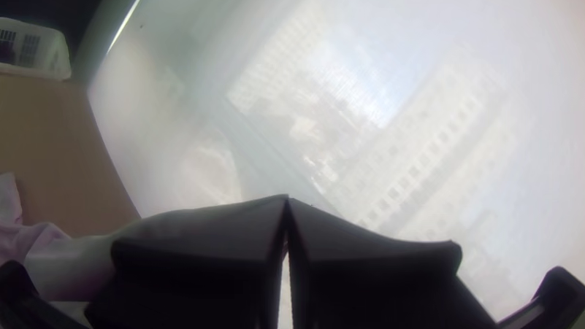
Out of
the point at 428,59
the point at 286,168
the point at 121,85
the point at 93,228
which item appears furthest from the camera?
the point at 121,85

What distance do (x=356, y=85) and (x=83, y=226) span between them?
563 millimetres

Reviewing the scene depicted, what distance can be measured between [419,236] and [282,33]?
1.708 ft

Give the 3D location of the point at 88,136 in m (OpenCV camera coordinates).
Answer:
(-0.469, -0.052, 0.435)

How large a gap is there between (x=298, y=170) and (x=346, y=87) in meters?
0.194

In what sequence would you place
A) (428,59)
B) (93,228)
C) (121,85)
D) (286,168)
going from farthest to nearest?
(121,85), (286,168), (428,59), (93,228)

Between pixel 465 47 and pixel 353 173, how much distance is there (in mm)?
346

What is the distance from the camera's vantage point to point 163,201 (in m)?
0.662

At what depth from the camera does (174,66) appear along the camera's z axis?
63.0 cm

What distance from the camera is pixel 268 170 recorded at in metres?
0.540

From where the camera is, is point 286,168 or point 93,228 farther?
point 286,168

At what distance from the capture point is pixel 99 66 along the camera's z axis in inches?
32.61

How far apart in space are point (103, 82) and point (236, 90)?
74.0cm

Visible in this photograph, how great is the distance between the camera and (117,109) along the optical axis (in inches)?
29.53

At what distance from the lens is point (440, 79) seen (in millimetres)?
397

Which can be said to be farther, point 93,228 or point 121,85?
point 121,85

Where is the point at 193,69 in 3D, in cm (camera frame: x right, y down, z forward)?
(-26.9, -25.2, 60.4)

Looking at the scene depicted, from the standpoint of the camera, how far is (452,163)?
40.1 centimetres

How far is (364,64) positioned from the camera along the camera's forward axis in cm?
45.0

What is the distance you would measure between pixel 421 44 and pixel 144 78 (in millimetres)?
797

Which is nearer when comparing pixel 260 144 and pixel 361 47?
pixel 361 47

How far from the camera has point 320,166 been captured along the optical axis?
0.498 m

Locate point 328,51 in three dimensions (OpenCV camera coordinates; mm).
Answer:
(75, -231, 475)
